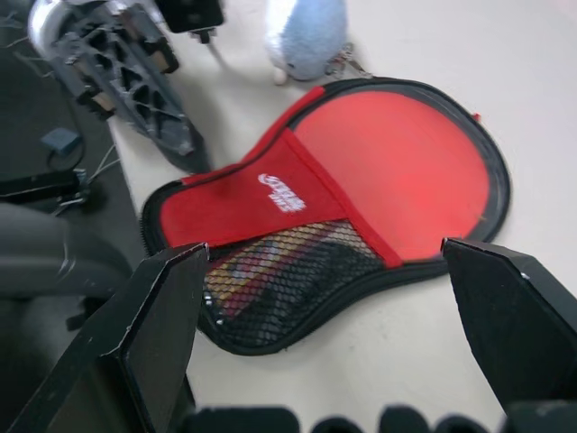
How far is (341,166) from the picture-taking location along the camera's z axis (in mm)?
260

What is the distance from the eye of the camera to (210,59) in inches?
12.13

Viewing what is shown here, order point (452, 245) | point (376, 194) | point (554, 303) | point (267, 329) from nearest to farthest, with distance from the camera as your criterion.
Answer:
point (554, 303)
point (452, 245)
point (267, 329)
point (376, 194)

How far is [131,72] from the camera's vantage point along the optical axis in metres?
0.190

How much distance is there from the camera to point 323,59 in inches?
11.61

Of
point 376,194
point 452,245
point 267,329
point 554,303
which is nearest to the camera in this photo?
point 554,303

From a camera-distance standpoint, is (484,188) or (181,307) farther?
(484,188)

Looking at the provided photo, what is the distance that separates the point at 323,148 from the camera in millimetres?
265

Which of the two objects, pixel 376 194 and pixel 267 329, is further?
pixel 376 194

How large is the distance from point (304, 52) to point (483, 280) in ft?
0.820

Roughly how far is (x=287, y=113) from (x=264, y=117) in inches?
0.90

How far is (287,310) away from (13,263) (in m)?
0.347

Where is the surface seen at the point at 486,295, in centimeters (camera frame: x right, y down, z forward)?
(4.6, 1.8, 8.0)

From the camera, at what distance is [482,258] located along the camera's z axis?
0.268 feet

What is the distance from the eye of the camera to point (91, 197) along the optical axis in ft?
3.292

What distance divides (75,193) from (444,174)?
955 millimetres

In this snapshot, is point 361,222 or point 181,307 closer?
point 181,307

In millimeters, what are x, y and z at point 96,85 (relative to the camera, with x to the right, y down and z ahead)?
(-105, -72, 197)

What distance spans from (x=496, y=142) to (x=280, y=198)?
22.3 centimetres

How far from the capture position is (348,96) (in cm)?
29.7

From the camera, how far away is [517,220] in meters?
0.282

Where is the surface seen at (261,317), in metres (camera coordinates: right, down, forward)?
(-0.012, 0.054, 0.189)

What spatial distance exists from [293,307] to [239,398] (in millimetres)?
58
